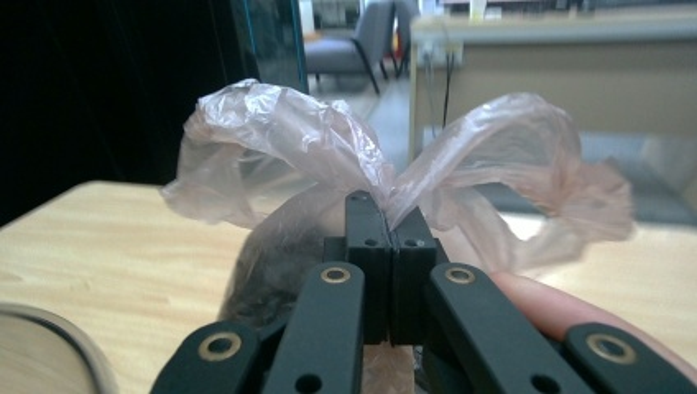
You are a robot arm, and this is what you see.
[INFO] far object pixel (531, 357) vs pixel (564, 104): pixel (564, 104)
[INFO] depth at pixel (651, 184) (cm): 159
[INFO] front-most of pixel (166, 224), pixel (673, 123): pixel (166, 224)
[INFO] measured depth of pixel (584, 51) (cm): 122
